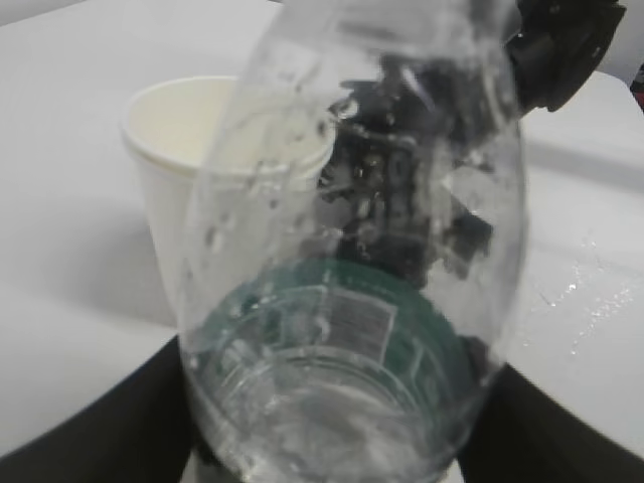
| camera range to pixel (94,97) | 37.1 centimetres |
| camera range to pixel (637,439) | 18.7 centimetres |
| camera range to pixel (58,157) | 29.7 centimetres |
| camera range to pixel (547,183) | 34.5 centimetres |
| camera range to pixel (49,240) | 23.7 centimetres |
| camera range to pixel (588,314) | 24.1 centimetres |
